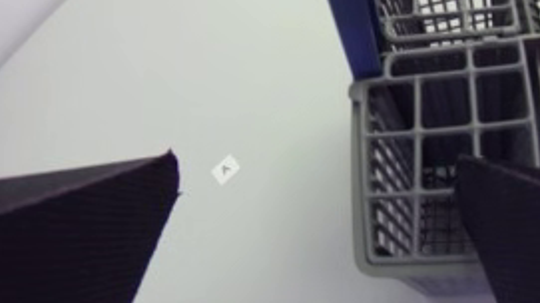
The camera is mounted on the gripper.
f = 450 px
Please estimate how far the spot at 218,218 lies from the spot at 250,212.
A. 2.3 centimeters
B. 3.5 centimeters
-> A.
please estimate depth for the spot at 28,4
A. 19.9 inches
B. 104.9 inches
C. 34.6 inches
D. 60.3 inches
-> A.
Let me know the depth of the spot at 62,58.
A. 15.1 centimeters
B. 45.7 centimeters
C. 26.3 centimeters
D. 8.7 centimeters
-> B.
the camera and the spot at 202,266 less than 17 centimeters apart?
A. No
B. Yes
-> A.
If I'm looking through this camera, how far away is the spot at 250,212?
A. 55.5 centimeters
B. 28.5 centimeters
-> B.
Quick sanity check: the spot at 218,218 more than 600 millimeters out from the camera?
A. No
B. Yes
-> A.
